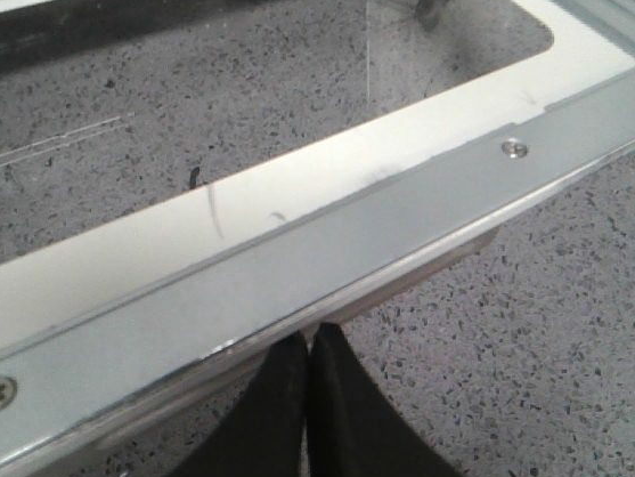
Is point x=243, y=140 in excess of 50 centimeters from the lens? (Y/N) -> N.
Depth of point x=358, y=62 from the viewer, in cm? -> 24.1 centimeters.
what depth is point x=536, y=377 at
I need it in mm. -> 198 millimeters.
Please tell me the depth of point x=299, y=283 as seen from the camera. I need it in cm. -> 10.0 centimeters.
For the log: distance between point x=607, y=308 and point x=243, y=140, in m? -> 0.150 meters.
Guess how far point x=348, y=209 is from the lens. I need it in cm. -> 11.0 centimeters.
